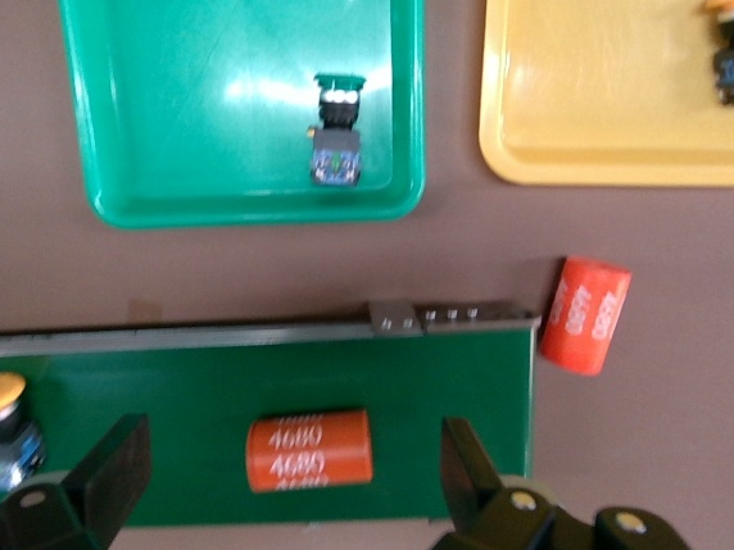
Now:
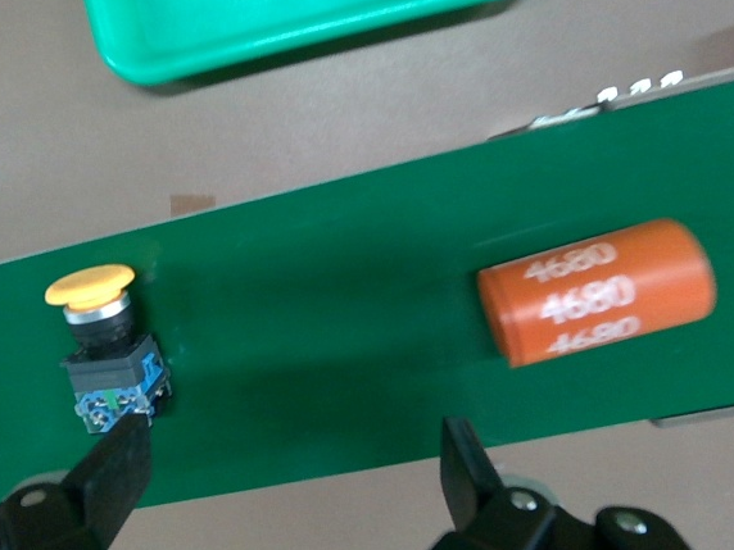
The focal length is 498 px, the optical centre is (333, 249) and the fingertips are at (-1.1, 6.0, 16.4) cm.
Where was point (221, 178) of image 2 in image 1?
[171, 294]
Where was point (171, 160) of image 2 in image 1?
[133, 275]
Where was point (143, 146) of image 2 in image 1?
[112, 261]
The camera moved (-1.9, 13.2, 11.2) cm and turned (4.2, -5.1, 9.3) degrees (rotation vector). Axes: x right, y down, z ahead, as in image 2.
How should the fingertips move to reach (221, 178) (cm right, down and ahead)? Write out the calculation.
Same point in image 1: (171, 294)
Lens distortion: small
With the camera's turn undone = (171, 294) rotated by (-4.2, 5.1, -9.3) degrees = (229, 351)
Parallax in y = 351 - 178 = 173 px
Pixels from centre = 351 - 249 = 102 px
Depth = (focal length * move down - pixels from centre * move ahead) / parallax = (498 * 13.2 - 102 * 11.2) / 173 = (6573.6 - 1142.4) / 173 = 5431.2 / 173 = 31.4 cm
Right of the camera = (x - centre x) * depth / focal length = (221 - 333) * 31.4 / 498 = -7.1 cm
Down from the camera = (y - centre y) * depth / focal length = (178 - 249) * 31.4 / 498 = -4.5 cm
Offset = (right, down, depth) - fingertips = (-7.1, -4.5, 31.4) - (-1.1, 6.0, 16.4) = (-6.0, -10.5, 15.0) cm
Between the fingers? no
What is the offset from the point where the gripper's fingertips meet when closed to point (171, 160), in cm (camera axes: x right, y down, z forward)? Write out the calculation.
Same point in image 1: (133, 275)
Lens distortion: small
With the camera's turn undone = (133, 275) rotated by (-4.2, 5.1, -9.3) degrees = (191, 338)
Parallax in y = 338 - 160 = 178 px
Pixels from centre = 338 - 249 = 89 px
Depth = (focal length * move down - pixels from centre * move ahead) / parallax = (498 * 13.2 - 89 * 11.2) / 178 = (6573.6 - 996.8) / 178 = 5576.8 / 178 = 31.3 cm
Right of the camera = (x - centre x) * depth / focal length = (171 - 333) * 31.3 / 498 = -10.2 cm
Down from the camera = (y - centre y) * depth / focal length = (160 - 249) * 31.3 / 498 = -5.6 cm
Offset = (right, down, depth) - fingertips = (-10.2, -5.6, 31.3) - (-1.1, 6.0, 16.4) = (-9.1, -11.6, 14.9) cm
Between the fingers? no
